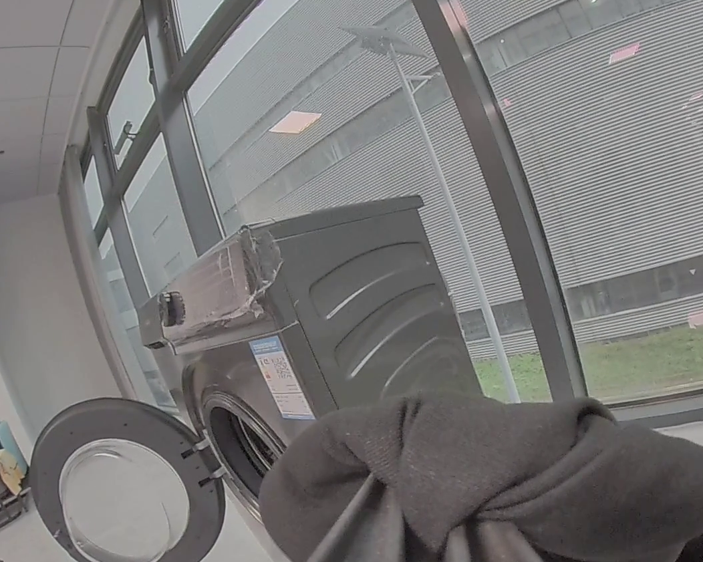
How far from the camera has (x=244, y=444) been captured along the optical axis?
2.499 ft

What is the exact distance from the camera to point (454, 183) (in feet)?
3.195

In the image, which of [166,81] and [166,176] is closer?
[166,81]

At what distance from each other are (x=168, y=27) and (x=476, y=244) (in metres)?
2.248

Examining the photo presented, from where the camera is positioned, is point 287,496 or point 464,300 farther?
point 464,300

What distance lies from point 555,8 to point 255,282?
966 millimetres

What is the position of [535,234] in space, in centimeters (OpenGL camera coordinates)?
(47.0, 12.0, -80.7)

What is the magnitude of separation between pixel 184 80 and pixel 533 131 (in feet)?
6.148

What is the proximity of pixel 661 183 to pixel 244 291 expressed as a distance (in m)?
0.935

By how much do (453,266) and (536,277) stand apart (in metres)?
0.297

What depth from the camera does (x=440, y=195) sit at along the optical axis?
40.04 inches

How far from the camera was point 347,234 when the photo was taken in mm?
502

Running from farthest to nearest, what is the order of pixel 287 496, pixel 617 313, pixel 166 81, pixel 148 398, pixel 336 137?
pixel 148 398
pixel 166 81
pixel 336 137
pixel 617 313
pixel 287 496

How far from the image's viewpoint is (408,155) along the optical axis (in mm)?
1052

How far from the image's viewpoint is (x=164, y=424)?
27.72 inches

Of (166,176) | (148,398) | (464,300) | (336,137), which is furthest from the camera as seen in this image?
(148,398)

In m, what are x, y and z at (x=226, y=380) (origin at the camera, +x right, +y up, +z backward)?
(-0.206, -0.161, -0.554)

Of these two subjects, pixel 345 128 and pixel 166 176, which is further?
pixel 166 176

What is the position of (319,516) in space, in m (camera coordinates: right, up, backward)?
(-0.012, -0.072, -0.096)

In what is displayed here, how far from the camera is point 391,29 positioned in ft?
3.187

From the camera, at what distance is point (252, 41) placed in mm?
1390

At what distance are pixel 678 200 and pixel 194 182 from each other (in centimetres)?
206.9

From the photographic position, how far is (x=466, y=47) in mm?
771
